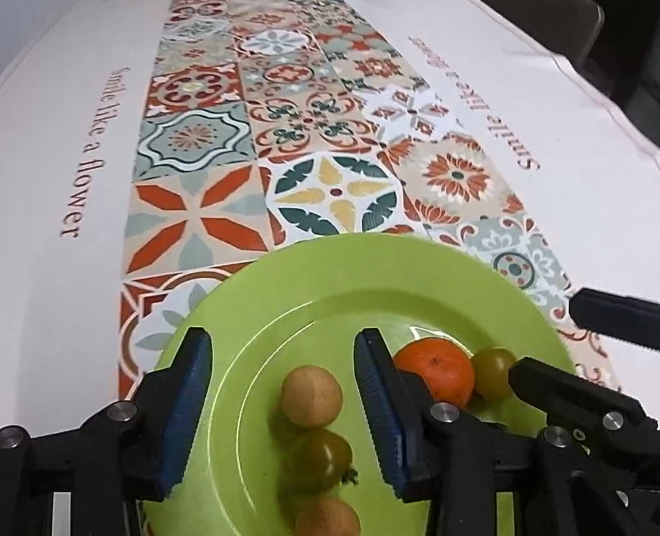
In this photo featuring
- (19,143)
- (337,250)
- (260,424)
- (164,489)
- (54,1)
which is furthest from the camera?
(54,1)

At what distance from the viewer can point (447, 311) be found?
0.683 feet

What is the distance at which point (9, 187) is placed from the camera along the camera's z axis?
0.262 metres

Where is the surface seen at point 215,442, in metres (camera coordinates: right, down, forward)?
(-0.050, 0.080, 0.162)

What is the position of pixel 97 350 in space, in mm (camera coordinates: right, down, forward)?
(-130, 50, 193)

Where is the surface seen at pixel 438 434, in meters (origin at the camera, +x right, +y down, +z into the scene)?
(0.025, 0.037, 0.080)

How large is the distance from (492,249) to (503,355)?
0.098m

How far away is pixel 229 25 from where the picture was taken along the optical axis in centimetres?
45.8

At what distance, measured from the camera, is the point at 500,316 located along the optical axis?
0.664 ft

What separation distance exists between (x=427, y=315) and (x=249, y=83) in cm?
28.7

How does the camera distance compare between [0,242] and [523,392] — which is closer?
[523,392]

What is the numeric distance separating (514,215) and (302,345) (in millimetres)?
185

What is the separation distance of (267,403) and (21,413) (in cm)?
14.5

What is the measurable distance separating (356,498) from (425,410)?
0.101 meters

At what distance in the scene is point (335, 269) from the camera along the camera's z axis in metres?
0.213

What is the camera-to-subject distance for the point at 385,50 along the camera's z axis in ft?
1.379

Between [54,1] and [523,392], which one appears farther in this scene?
[54,1]

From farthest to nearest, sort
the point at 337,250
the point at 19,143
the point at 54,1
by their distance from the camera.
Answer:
the point at 54,1 → the point at 19,143 → the point at 337,250

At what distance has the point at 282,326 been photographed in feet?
0.652

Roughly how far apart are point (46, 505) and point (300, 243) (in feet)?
0.581

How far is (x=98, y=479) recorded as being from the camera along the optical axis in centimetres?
5.7

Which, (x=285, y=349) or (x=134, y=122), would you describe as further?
(x=134, y=122)

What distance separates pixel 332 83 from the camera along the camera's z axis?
365 mm
